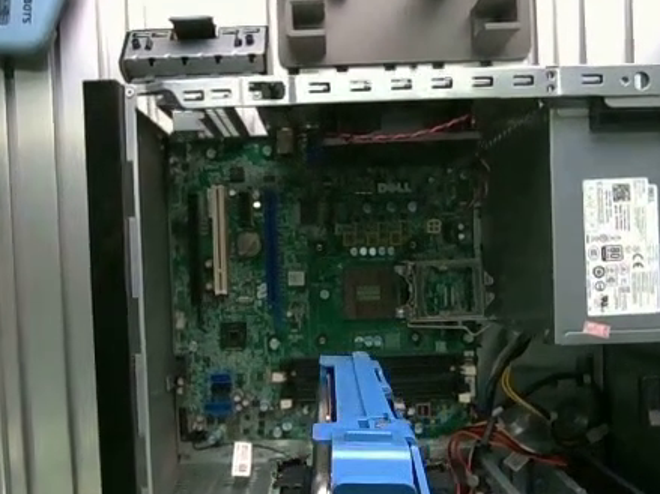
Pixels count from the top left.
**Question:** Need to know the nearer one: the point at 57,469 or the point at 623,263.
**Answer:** point at 623,263

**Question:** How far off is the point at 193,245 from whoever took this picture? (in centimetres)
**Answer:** 47.4

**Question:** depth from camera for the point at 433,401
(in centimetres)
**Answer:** 47.7

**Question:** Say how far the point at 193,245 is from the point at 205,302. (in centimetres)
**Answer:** 4.7

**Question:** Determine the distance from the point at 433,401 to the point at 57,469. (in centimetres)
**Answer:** 32.1

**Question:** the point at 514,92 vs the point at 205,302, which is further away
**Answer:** point at 205,302

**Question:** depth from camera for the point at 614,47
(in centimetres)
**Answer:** 50.1

